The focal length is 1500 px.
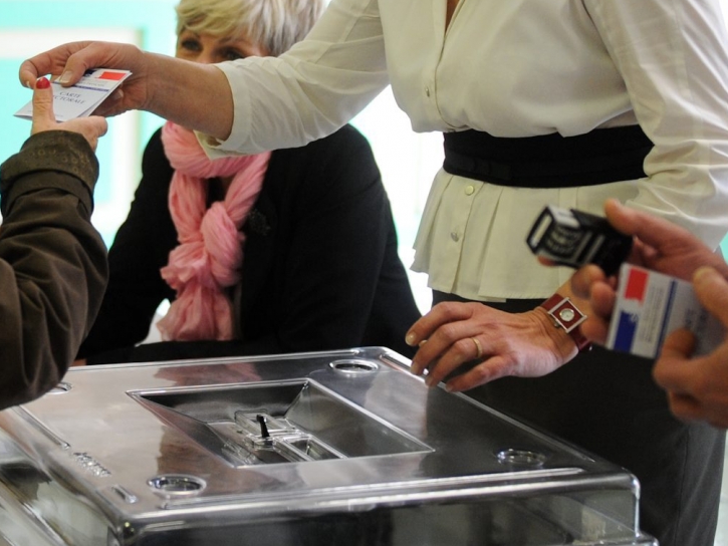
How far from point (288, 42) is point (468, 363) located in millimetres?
1190

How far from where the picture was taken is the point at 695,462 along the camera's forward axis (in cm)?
201

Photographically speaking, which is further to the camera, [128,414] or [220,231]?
[220,231]

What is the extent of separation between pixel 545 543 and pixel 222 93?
0.93 m

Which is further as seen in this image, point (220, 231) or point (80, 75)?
point (220, 231)

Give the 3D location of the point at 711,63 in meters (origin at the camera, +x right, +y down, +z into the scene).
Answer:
(0.42, -0.26, 1.88)

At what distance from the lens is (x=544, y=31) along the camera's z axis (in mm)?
1922

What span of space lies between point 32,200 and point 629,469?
2.74ft

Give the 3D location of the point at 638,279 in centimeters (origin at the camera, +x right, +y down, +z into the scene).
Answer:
(23, 0, 133)

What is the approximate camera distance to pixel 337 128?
2.57 m

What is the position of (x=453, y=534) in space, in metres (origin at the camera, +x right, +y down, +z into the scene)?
(0.09, 0.28, 1.64)

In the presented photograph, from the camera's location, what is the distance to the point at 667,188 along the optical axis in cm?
185

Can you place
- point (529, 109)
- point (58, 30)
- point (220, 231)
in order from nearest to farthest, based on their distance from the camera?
point (529, 109)
point (220, 231)
point (58, 30)

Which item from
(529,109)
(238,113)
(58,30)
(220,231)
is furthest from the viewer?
(58,30)

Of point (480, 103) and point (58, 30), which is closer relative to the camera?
point (480, 103)

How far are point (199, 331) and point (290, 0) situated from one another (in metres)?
0.66

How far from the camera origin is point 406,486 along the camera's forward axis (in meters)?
1.62

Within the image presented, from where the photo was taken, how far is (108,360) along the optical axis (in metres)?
2.89

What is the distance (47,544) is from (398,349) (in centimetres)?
128

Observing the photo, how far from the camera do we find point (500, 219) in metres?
1.98

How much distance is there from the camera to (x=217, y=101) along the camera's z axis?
90.3 inches

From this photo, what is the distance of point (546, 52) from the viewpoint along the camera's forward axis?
1921 mm

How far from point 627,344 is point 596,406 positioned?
654 mm
